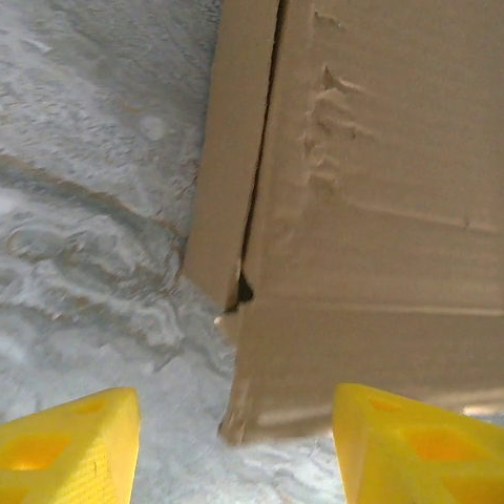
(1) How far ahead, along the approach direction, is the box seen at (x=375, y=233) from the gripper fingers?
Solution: 7.4 centimetres.
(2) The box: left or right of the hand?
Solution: Right.
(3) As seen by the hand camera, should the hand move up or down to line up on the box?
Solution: Up.
